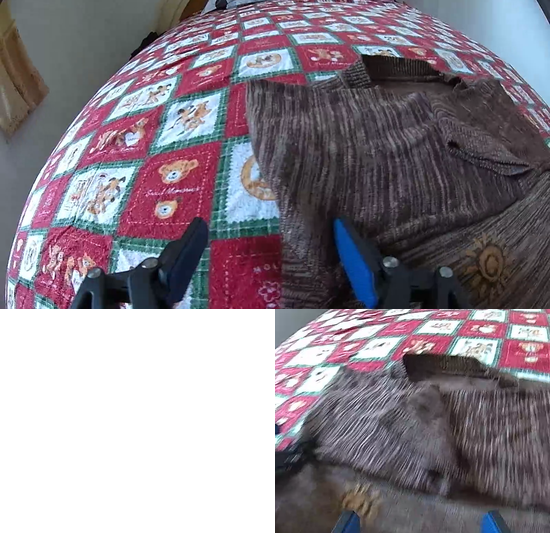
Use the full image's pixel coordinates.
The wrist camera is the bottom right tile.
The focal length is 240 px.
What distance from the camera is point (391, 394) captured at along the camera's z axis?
325mm

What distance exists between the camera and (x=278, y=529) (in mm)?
215

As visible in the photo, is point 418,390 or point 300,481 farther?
point 418,390

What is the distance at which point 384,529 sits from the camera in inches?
7.62

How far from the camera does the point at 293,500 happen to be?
0.241 m

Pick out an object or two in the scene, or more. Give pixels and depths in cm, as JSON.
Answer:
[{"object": "sweater", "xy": [456, 432], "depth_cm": 25.0}]

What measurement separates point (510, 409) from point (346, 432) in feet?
0.655

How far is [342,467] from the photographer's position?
10.23 inches

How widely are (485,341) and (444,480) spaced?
29.7cm

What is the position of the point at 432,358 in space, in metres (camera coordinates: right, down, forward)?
(0.028, -0.093, 0.347)

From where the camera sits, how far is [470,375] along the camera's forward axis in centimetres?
33.1

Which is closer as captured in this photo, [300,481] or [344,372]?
[300,481]

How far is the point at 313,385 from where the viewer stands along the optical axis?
0.444 m

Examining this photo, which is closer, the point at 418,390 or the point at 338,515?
the point at 338,515

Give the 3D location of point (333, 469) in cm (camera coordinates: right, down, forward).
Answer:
(-9.0, 5.4, 26.1)

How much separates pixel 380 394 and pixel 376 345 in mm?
188

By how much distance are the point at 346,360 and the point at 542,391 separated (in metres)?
0.364

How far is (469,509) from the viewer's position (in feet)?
0.617
